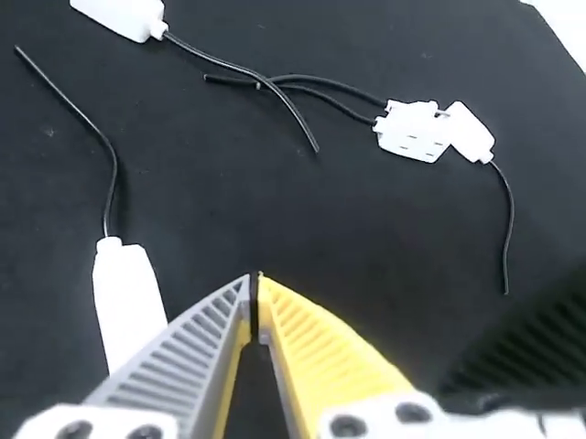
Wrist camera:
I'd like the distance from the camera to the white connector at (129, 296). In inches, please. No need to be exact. roughly 7 inches
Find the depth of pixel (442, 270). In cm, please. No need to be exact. roughly 28 centimeters
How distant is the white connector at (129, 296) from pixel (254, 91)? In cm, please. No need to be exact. roughly 17 centimeters
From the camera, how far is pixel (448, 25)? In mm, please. roughly 453 millimeters
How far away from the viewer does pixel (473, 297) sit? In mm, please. roughly 277 millimeters
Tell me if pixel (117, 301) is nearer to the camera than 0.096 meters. no
